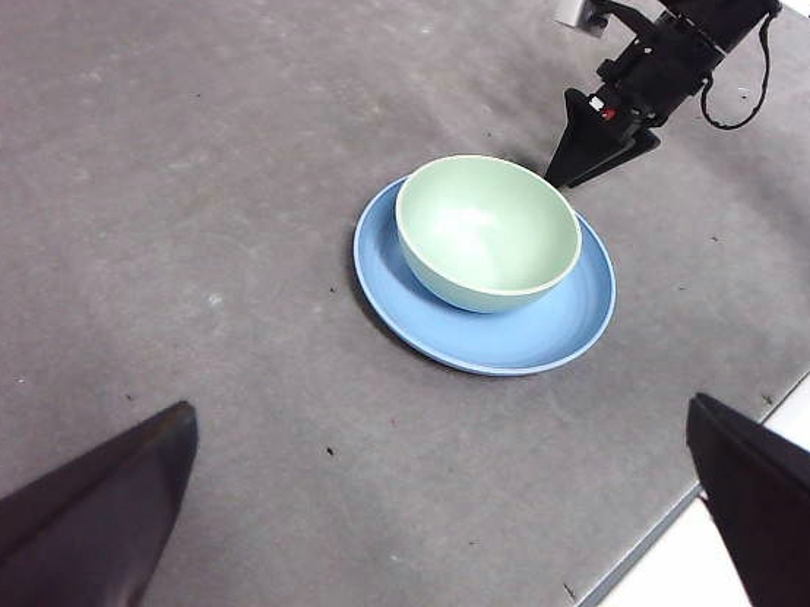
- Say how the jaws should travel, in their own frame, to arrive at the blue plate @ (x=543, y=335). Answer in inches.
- 2.7 in right / 5.9 in down / 12.7 in forward
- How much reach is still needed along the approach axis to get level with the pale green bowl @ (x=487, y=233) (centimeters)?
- 39.6 cm
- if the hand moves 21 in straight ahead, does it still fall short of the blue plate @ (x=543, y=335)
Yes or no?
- no
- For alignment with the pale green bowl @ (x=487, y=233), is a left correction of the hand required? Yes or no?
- no
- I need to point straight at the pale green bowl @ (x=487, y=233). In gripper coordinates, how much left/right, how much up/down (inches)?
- 1.3 in right / 3.8 in down
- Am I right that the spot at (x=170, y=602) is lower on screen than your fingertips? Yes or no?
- yes
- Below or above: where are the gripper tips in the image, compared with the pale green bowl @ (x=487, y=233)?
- below
